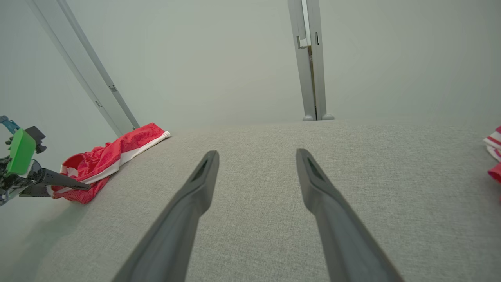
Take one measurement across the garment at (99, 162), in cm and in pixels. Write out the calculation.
Actual size ≈ 27.2 cm
Endpoints: (55, 198), (147, 124)
Size in pixels = √((147 − 55)² + (198 − 124)²) = 118 px
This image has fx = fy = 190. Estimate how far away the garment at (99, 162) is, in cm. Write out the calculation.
Distance from the camera = focal length × actual size / size in pixels = 190 × 27.2 / 118 = 43.8 cm
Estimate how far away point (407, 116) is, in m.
0.330
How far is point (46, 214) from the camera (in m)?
0.381
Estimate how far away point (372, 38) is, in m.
0.504
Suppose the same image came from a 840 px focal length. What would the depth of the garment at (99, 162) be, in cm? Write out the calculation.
Distance from the camera = focal length × actual size / size in pixels = 840 × 27.2 / 118 = 193.6 cm
